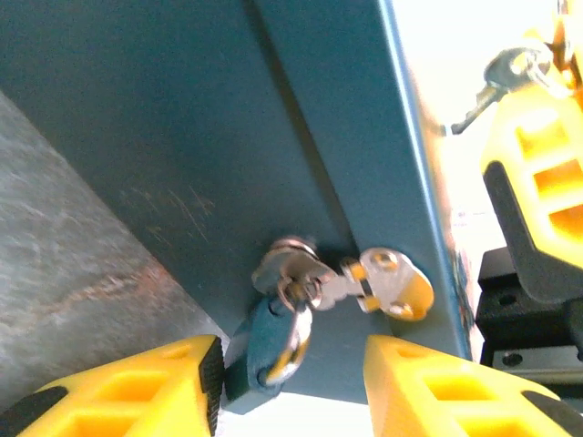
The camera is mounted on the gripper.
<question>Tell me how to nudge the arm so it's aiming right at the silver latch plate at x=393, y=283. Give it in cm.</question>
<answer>The offset is 2.1 cm right and 2.8 cm up.</answer>
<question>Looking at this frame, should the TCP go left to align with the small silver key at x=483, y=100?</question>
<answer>No</answer>
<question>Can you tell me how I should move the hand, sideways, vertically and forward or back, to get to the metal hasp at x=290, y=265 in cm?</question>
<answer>Move the gripper 0.0 cm left, 2.9 cm up and 0.3 cm back.</answer>
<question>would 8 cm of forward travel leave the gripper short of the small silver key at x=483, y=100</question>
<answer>No</answer>
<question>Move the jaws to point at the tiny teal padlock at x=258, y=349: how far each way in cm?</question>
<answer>Shift 0.8 cm left and 0.9 cm up.</answer>
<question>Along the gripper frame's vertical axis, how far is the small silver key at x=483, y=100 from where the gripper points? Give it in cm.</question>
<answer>The TCP, moving up or down in the gripper's frame to center on the small silver key at x=483, y=100, needs to go 5.9 cm up.</answer>
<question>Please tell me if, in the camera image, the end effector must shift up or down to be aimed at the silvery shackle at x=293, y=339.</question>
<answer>Up, in the image.</answer>
